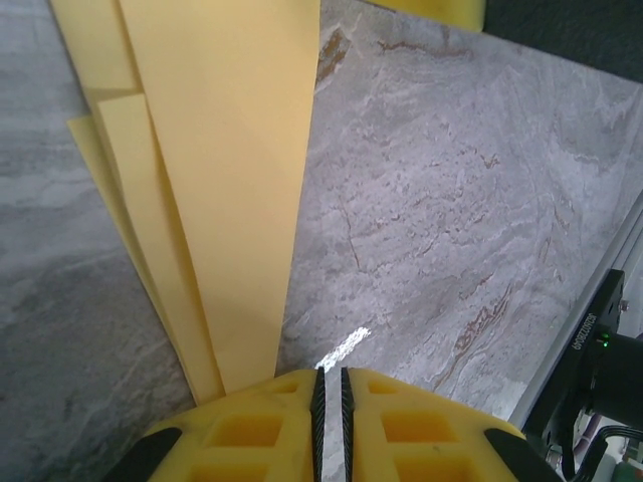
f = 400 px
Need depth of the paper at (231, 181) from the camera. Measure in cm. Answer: The depth is 7.3 cm.
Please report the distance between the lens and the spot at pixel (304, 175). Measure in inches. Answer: Maybe 3.3 in.
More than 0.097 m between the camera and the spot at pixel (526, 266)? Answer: Yes.
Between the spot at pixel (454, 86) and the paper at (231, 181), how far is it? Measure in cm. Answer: ~8.3 cm
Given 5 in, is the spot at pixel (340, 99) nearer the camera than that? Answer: Yes.
